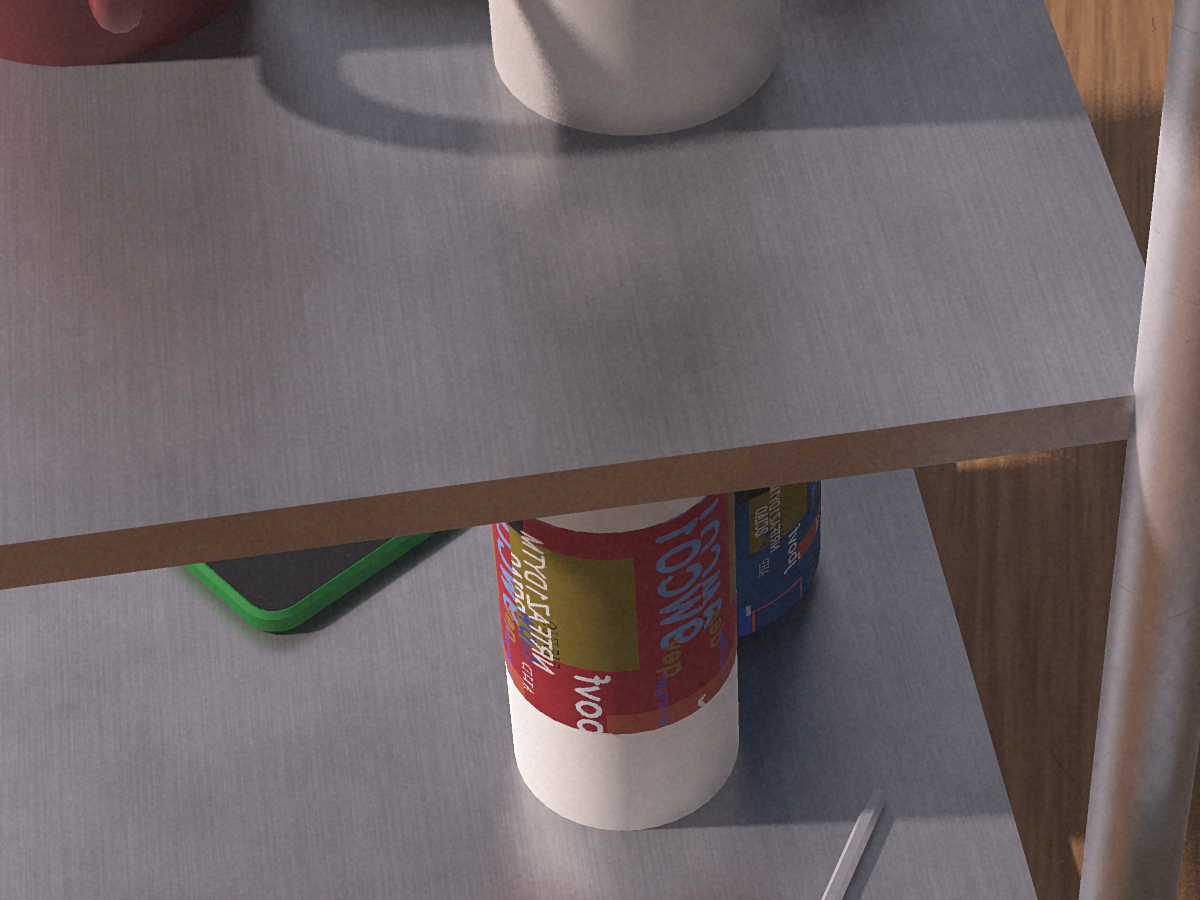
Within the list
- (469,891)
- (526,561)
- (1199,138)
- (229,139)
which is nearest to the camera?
(1199,138)

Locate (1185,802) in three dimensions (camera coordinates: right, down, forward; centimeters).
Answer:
(12.2, 7.4, 67.1)

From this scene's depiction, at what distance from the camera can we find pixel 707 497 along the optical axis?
0.761m

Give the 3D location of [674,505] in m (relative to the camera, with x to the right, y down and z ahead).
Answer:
(0.017, 0.013, 0.753)

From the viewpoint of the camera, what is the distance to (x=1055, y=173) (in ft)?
2.080

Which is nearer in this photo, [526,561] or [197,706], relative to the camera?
[526,561]

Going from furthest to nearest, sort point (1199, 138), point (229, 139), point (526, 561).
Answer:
point (526, 561)
point (229, 139)
point (1199, 138)

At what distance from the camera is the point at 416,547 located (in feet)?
2.979

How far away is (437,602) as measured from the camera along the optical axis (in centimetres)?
89.3

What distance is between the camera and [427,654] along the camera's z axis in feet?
2.888

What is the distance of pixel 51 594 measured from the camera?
90.2 centimetres

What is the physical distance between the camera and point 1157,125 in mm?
1037

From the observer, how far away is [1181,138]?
21.25 inches

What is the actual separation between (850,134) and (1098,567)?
293 millimetres

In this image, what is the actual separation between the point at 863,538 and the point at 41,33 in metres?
0.324

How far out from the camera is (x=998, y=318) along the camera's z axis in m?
0.606

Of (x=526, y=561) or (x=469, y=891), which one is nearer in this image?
(x=526, y=561)

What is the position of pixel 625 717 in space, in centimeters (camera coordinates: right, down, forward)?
(0.6, 6.7, 80.2)

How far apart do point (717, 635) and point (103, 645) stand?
18.9cm

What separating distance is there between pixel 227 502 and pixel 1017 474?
398 millimetres

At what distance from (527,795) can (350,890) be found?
5.4cm

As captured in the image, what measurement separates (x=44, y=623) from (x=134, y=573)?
29 millimetres

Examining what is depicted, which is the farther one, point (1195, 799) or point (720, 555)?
point (1195, 799)
